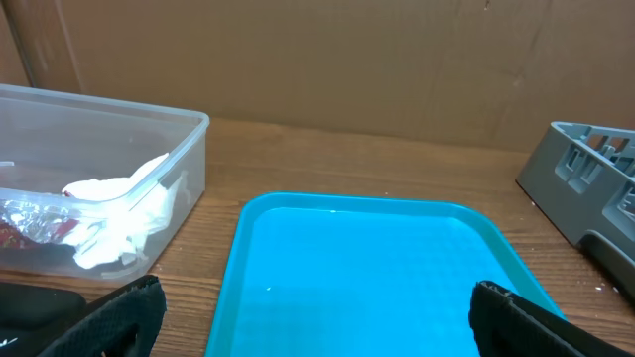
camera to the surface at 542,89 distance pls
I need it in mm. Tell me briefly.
About 575 millimeters from the camera.
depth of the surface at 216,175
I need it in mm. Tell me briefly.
446 millimeters.
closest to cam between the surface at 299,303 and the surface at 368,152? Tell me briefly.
The surface at 299,303.
